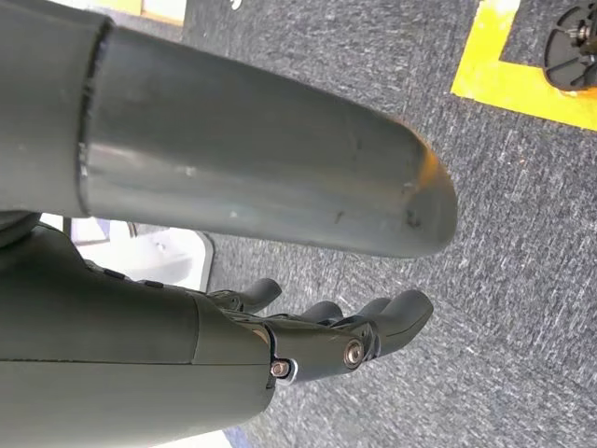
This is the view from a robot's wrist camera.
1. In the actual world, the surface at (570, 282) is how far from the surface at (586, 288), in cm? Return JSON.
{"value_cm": 1.2}
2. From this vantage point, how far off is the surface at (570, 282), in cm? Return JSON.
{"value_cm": 32.3}
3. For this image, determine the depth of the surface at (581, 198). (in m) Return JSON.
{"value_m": 0.316}
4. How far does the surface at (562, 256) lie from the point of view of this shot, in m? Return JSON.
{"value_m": 0.327}
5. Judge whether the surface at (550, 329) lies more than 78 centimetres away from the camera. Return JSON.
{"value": false}
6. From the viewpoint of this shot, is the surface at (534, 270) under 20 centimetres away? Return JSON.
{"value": false}
